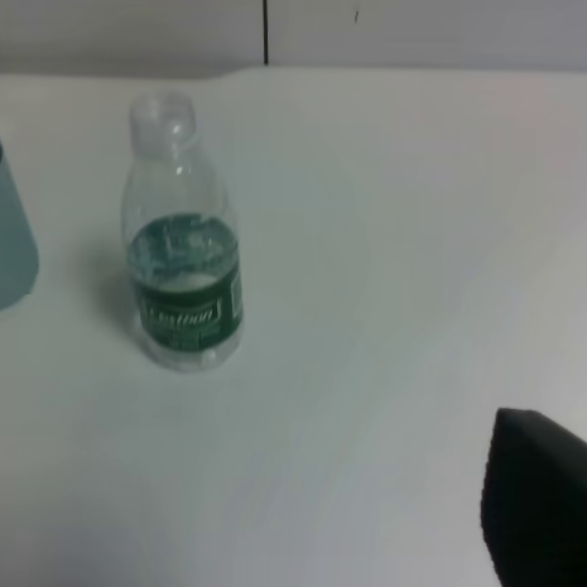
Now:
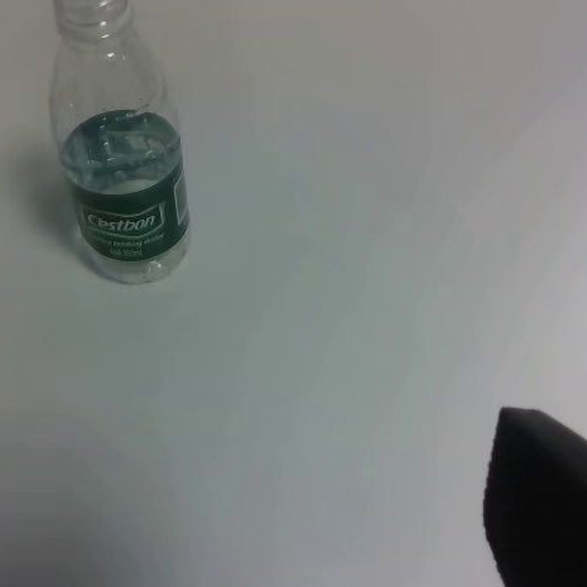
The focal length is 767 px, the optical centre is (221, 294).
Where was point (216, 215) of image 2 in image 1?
[267, 307]
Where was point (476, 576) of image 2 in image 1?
out of view
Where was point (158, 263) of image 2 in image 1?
[213, 353]
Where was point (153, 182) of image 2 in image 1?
[211, 279]
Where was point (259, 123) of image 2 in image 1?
[307, 220]
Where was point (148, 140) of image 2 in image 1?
[207, 240]
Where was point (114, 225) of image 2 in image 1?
[174, 318]
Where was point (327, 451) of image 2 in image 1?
[379, 542]
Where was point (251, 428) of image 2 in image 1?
[303, 517]
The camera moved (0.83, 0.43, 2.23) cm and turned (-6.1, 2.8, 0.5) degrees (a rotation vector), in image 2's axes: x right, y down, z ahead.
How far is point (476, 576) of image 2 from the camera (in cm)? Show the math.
In image 1: out of view, so can't triangulate
Depth ≈ 33.4 cm
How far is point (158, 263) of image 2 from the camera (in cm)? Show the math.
In image 1: (213, 353)
Lens distortion: small
Corrected for the turn = (213, 353) rotated by (6.1, -2.8, -0.5) degrees = (176, 271)
Disparity in x = 176 - 158 = 18 px
Pixels from centre = 176 - 221 = -45 px
Depth = (focal length · move right - pixels from centre · move ahead) / disparity = (767 · 0.83 - (-45) · 2.23) / 18 = (636.61 - (-100.35)) / 18 = 736.96 / 18 = 40.9 cm
